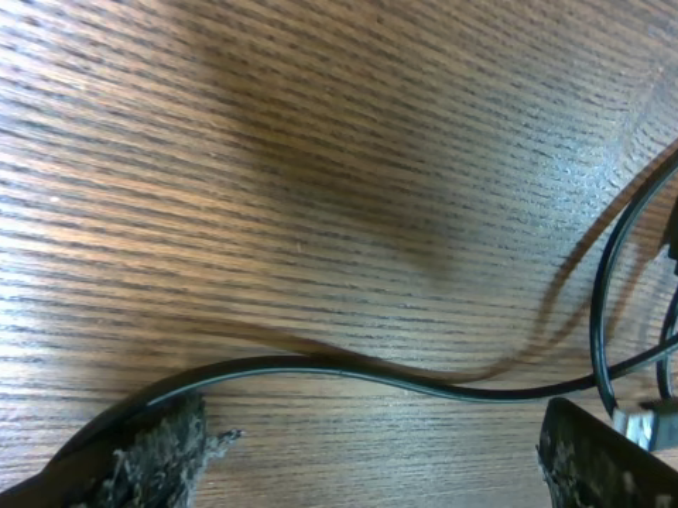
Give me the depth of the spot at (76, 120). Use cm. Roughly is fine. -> ~7 cm.
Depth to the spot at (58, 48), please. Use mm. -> ~66 mm.
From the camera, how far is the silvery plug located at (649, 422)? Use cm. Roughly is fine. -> ~15 cm.
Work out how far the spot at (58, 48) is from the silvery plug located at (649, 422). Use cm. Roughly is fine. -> ~19 cm.
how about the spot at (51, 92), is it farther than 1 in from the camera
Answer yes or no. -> Yes.
